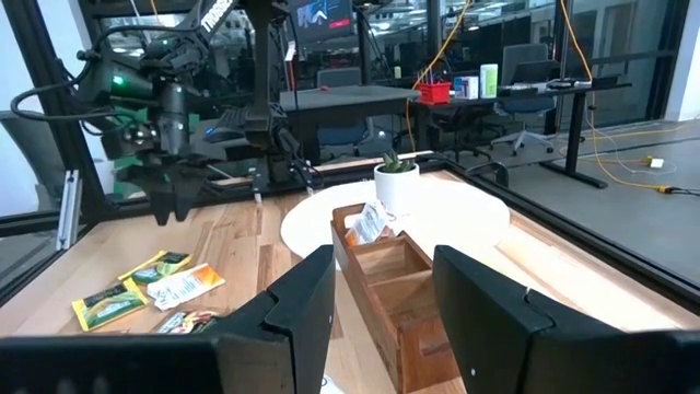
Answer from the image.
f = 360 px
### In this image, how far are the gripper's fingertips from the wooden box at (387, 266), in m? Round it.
0.30

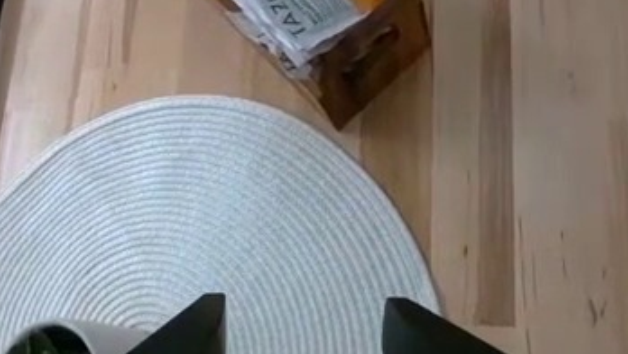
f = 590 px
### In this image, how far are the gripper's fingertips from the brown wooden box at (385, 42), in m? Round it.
0.26

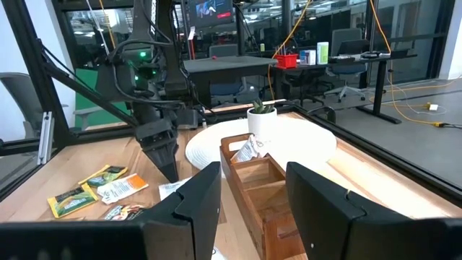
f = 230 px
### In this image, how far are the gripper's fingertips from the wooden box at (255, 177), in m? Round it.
0.31

